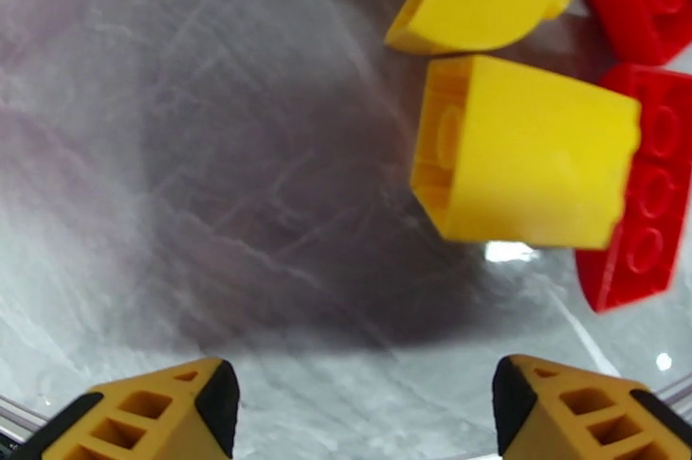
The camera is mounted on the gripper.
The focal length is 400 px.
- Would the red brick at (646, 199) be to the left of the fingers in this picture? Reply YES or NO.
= NO.
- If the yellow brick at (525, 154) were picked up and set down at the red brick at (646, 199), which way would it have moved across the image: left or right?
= right
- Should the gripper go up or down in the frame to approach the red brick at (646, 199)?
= up
